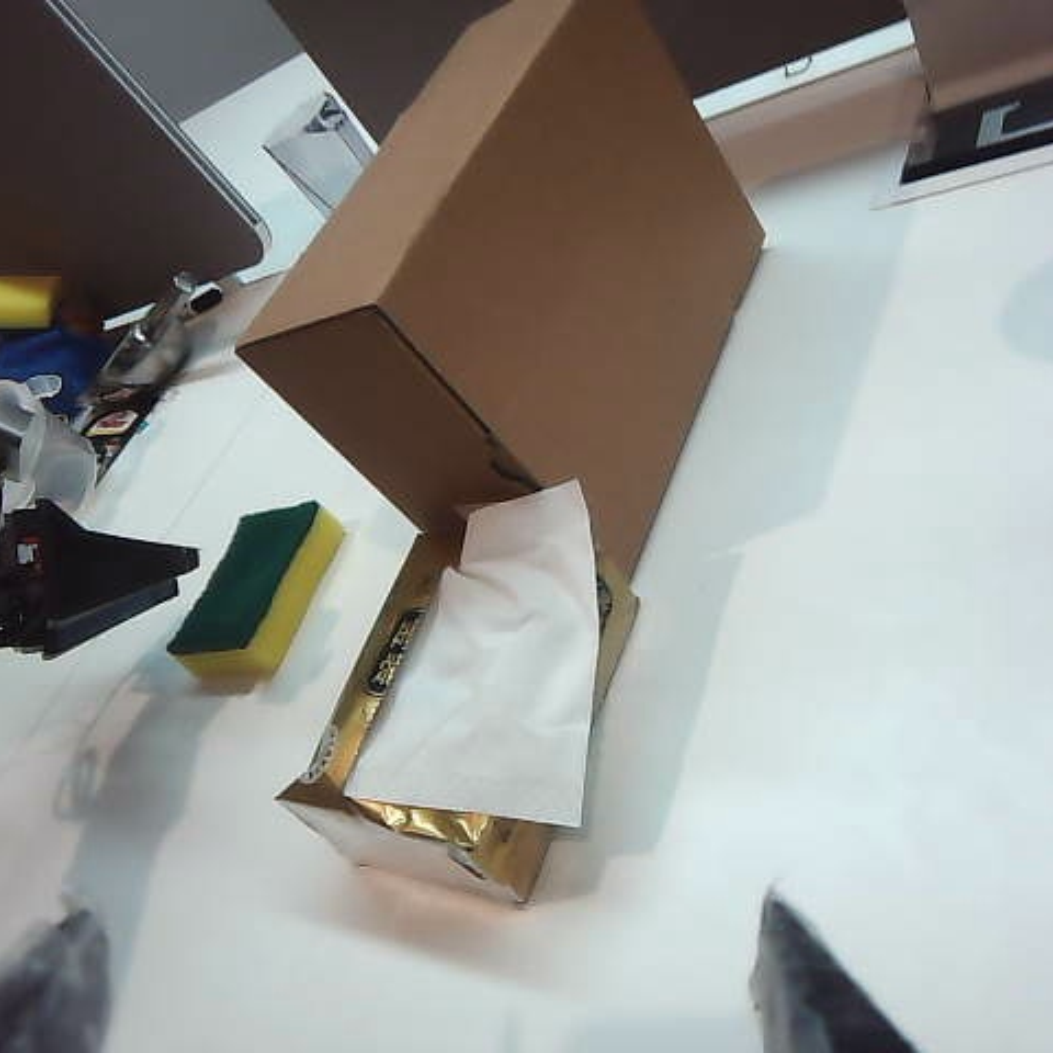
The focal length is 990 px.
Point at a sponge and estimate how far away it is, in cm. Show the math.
Position in the image: (238, 630)
Edge pixels: (211, 676), (310, 503)
Apparent span = sqrt((310 - 211)^2 + (676 - 503)^2) = 199 px
True span ≈ 11.4 cm
Distance = focal length * true span / apparent span = 990 * 11.4 / 199 = 56.7 cm
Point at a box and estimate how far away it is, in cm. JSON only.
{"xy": [501, 323], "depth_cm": 38.0}
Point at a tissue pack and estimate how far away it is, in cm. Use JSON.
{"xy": [466, 850], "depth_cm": 33.6}
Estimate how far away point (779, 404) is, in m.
0.460
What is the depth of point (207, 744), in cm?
54.5
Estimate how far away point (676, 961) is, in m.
0.320
